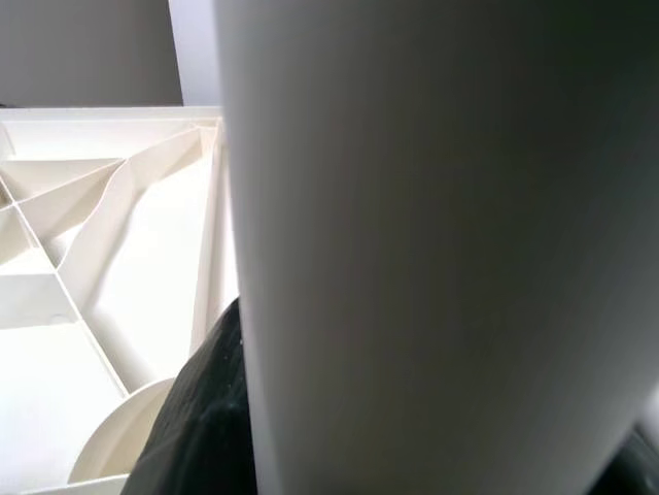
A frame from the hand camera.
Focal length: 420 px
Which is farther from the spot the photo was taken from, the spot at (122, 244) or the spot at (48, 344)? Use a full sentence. Of the spot at (122, 244) and the spot at (48, 344), the more distant from the viewpoint is the spot at (122, 244).
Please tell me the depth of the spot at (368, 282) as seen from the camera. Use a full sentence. The range from the camera to the spot at (368, 282) is 0.067 metres.
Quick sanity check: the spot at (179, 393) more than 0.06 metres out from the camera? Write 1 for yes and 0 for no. 1
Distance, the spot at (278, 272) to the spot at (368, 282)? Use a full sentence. A straight line from the spot at (278, 272) to the spot at (368, 282) would be 0.016 metres long.
